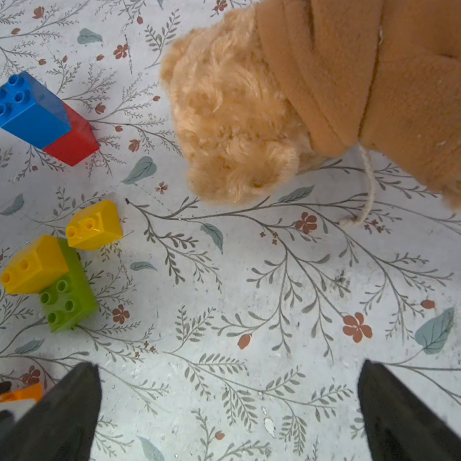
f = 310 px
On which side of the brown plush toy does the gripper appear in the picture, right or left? left
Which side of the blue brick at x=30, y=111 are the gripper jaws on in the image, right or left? right
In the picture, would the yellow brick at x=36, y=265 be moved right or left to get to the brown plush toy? right
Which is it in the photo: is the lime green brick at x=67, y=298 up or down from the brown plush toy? down
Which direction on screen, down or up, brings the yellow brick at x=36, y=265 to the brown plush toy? up
